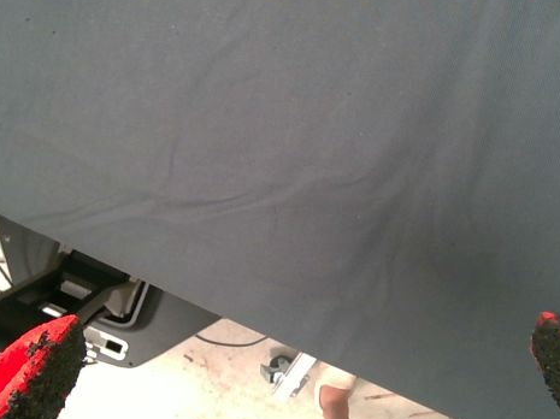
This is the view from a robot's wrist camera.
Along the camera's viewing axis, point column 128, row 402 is 59.5 inches out.
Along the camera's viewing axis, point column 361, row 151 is 12.1 inches out.
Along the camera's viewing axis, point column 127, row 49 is 11.7 inches out.
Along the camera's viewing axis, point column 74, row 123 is 12.4 inches out.
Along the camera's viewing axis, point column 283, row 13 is 11.2 inches out.
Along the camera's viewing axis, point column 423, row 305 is 13.4 inches out.
